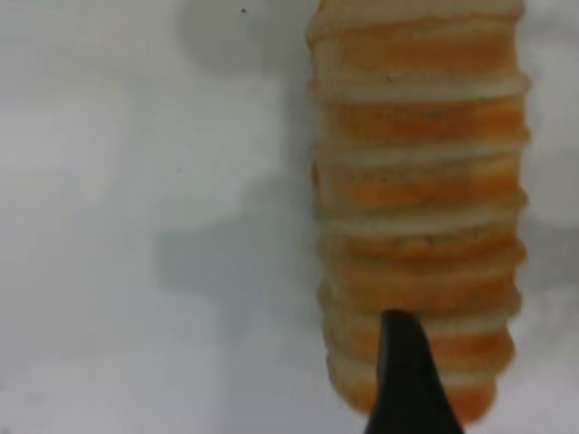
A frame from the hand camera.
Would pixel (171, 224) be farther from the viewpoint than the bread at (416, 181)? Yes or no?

yes

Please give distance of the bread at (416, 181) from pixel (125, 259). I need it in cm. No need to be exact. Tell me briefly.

approx 11 centimeters

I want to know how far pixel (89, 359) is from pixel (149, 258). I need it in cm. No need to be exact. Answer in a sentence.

I get 5 centimeters.

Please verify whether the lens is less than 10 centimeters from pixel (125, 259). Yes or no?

no

